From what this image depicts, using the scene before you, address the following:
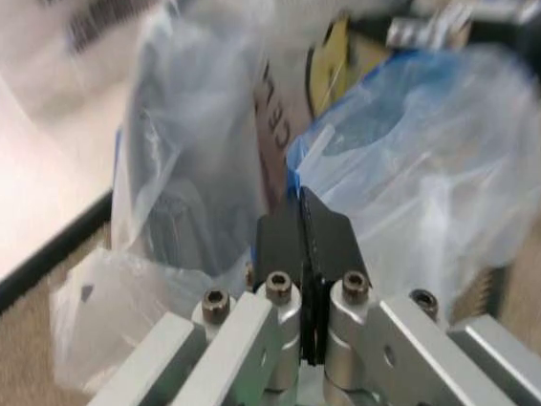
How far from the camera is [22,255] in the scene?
1.606 feet

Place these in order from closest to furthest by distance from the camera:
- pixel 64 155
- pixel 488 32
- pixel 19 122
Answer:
pixel 488 32
pixel 19 122
pixel 64 155

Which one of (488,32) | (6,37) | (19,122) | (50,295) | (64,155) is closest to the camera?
(488,32)

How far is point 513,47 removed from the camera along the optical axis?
181mm

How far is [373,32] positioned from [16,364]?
622mm

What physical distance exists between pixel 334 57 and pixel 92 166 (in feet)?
1.367

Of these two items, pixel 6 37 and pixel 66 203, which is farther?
pixel 66 203

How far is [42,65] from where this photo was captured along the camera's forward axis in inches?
13.14

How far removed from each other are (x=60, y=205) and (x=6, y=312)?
6.96 inches

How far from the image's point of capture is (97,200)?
54.3 cm

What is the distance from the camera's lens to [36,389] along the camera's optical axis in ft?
1.582

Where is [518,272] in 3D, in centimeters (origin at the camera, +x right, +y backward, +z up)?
(49.0, -61.0, -10.3)

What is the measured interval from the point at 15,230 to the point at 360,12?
51.6 centimetres

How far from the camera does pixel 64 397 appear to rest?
1.577 ft

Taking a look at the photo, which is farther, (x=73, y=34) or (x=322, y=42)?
(x=73, y=34)

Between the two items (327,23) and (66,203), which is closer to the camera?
(327,23)

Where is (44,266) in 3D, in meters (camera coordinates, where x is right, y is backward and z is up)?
(-0.390, -0.530, -0.082)

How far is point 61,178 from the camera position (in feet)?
1.522

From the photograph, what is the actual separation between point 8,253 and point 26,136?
169mm

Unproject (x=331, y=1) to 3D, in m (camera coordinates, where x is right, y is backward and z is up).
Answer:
(0.047, -0.240, 0.117)

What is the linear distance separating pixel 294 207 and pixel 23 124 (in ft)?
1.346

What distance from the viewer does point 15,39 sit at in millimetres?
303

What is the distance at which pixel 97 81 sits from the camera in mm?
395
